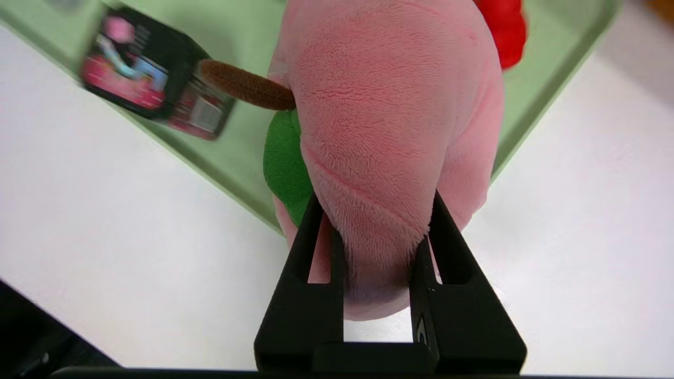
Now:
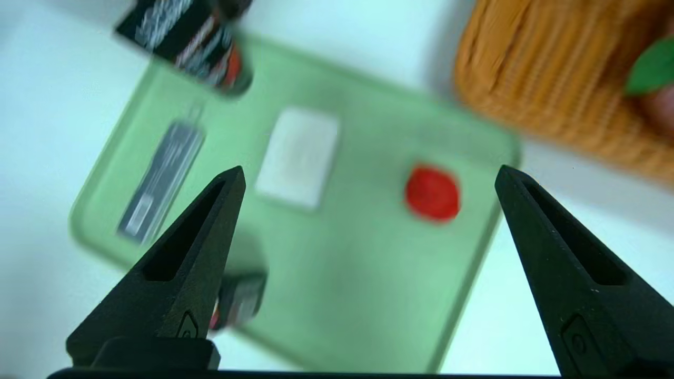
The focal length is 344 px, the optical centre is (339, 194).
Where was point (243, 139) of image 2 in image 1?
out of view
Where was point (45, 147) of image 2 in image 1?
out of view
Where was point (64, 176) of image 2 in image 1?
out of view
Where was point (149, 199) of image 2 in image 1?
out of view
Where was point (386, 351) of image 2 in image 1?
hidden
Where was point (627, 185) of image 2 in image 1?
out of view
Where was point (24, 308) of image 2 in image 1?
out of view
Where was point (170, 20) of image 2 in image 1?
out of view
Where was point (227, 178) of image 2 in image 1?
on the gripper
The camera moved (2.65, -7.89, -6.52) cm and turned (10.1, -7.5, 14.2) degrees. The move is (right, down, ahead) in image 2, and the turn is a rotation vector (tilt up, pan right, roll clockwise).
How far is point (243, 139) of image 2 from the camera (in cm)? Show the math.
Same point in image 1: out of view, so can't triangulate
Depth ~ 34.2 cm
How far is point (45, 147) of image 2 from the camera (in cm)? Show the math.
Same point in image 1: out of view, so can't triangulate
Depth ~ 36.8 cm
